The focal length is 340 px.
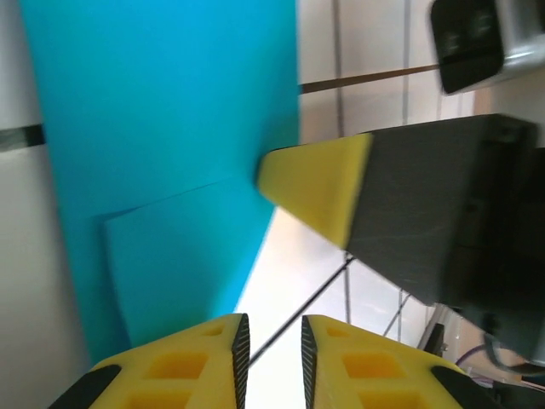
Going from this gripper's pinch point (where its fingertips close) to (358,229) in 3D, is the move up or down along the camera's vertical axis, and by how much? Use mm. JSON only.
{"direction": "up", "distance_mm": 27}

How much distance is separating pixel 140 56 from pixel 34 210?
4.3cm

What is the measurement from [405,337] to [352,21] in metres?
0.296

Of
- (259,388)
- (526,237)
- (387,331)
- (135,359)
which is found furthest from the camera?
(387,331)

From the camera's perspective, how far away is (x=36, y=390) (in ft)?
0.246

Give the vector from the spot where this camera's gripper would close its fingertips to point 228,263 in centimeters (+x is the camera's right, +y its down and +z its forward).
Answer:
(-1.6, -1.4, 2.2)

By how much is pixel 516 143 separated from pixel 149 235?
0.114 meters

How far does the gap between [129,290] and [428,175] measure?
0.089m

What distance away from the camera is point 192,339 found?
0.074 meters

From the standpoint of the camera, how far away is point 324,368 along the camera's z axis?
64mm

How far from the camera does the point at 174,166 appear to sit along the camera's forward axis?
94 mm

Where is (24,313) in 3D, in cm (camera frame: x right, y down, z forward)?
(-5.2, 2.3, 7.1)

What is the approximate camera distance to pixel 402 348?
0.070 meters

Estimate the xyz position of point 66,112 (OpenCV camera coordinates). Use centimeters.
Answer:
(-4.4, -2.0, 7.2)

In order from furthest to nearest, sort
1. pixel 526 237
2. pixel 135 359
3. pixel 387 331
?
1. pixel 387 331
2. pixel 526 237
3. pixel 135 359

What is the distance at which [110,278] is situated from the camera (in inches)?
3.30

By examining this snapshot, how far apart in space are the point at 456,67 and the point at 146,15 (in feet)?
0.413

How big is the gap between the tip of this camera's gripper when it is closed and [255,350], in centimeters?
5.1

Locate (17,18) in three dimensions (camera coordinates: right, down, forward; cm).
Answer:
(-4.8, -3.6, 6.3)

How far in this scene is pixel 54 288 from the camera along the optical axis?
0.246 ft

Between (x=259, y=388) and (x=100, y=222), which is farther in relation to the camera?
(x=259, y=388)

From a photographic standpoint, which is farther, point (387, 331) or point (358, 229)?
point (387, 331)

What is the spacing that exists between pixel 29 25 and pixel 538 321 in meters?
0.135

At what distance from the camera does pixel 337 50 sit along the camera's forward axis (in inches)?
6.17

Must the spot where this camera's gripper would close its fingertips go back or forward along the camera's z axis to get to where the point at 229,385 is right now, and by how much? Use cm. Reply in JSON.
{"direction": "back", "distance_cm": 2.6}

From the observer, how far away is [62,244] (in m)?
0.075

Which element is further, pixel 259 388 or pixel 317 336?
pixel 259 388
